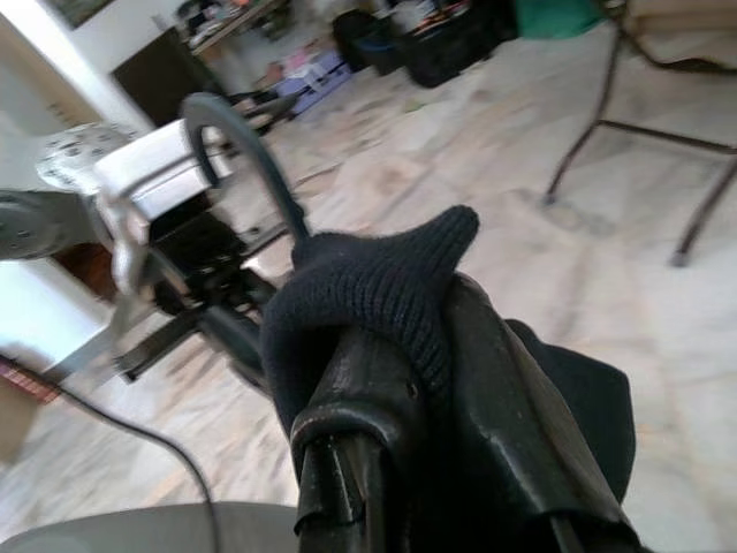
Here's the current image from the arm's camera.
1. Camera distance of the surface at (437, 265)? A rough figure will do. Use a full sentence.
The z-distance from the camera to the surface at (437, 265) is 73 millimetres.
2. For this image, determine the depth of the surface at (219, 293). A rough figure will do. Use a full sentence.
The distance from the camera to the surface at (219, 293) comes out to 226 millimetres.
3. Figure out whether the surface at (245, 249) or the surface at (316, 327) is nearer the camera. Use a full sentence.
For the surface at (316, 327) versus the surface at (245, 249), closer to the camera is the surface at (316, 327).
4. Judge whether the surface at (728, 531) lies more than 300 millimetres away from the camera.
yes
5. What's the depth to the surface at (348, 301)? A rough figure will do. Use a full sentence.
The range from the camera to the surface at (348, 301) is 66 millimetres.
